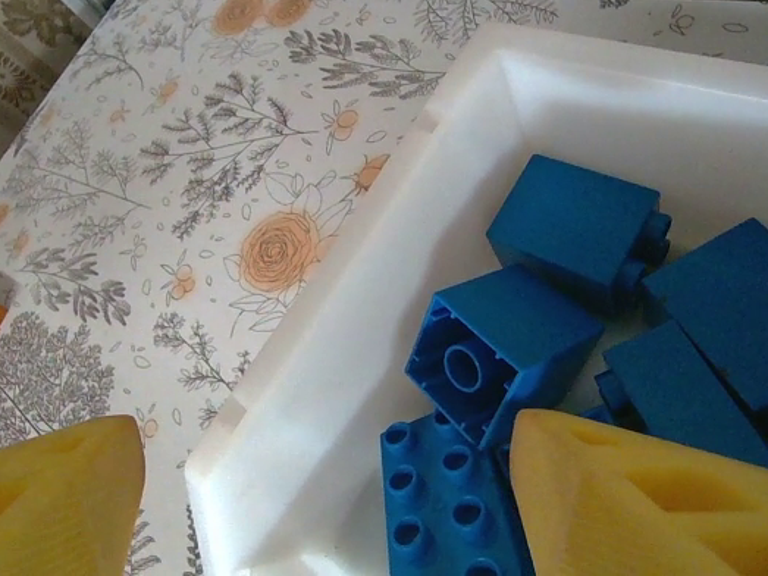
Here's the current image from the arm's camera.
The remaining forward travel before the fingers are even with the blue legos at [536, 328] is 5.3 centimetres.
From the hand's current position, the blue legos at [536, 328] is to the right.
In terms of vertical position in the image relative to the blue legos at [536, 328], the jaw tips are further down.
